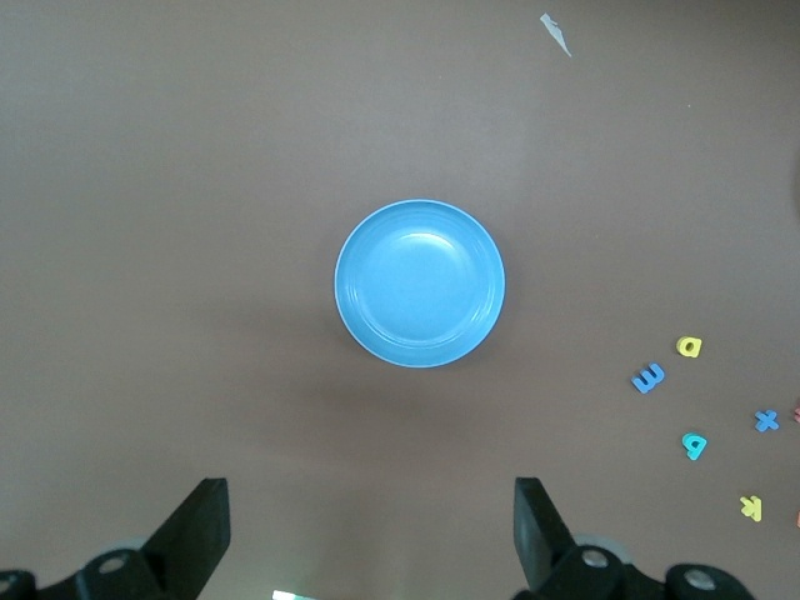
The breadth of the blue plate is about 19.6 cm.
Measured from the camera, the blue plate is 57.8 cm away.
